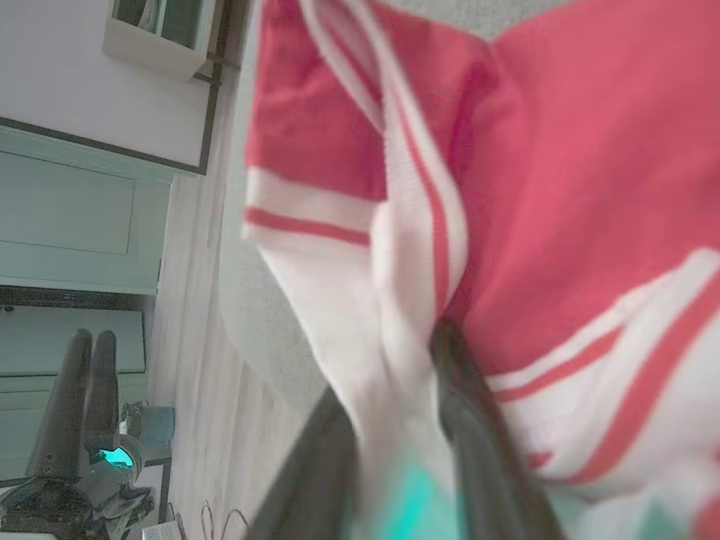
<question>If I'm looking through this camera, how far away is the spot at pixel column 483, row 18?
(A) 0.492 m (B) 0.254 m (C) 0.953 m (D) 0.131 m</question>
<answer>D</answer>
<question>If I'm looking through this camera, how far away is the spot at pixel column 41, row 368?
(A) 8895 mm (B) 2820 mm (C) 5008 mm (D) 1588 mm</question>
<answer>B</answer>
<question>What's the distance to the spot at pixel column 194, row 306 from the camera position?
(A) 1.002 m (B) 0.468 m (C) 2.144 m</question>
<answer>C</answer>
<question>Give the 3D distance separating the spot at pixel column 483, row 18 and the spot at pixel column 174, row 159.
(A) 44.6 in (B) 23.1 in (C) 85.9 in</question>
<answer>C</answer>
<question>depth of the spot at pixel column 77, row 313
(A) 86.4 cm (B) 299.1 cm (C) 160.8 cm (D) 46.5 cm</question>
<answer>B</answer>
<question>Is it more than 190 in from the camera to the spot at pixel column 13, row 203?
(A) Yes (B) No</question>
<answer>B</answer>
